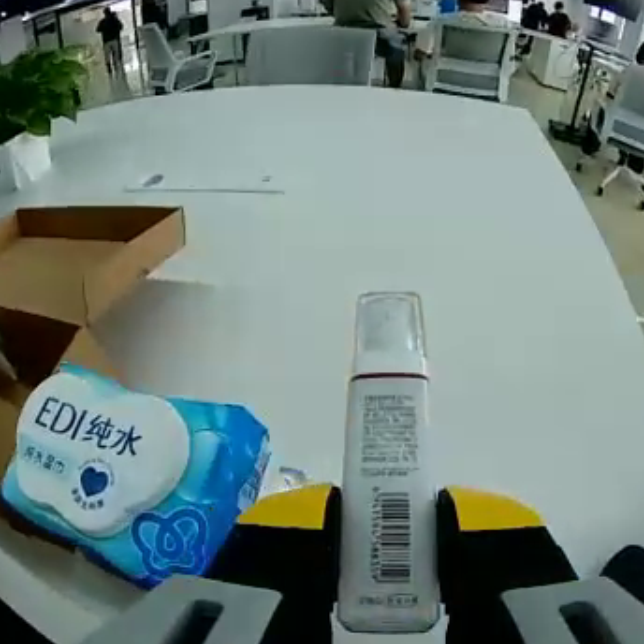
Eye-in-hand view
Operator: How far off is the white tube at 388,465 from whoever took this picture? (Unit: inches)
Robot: Maybe 4.0 in.
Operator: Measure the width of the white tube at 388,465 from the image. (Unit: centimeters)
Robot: Maybe 2.3 cm.
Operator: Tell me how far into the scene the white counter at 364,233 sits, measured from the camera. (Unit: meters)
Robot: The camera is 0.463 m from the white counter at 364,233.
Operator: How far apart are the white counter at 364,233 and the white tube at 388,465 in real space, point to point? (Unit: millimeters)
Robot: About 386 mm, straight-line.
